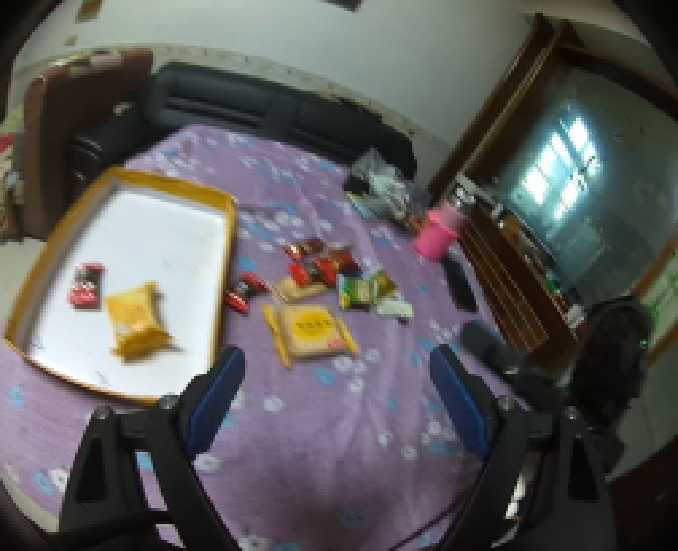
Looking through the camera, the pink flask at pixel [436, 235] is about 558 mm away.
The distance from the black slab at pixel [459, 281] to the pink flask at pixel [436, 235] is 123 mm.
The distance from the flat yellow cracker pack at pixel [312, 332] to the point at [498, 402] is 245 mm.
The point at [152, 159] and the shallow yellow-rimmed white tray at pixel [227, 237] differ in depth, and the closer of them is the shallow yellow-rimmed white tray at pixel [227, 237].
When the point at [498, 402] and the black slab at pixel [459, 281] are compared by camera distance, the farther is the black slab at pixel [459, 281].
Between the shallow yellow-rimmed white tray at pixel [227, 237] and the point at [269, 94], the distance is 1324 mm.
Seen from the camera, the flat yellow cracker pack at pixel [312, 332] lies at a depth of 296 mm.
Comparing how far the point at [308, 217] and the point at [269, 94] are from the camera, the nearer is the point at [308, 217].
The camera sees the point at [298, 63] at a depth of 1194 mm.
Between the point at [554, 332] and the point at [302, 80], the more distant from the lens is the point at [302, 80].
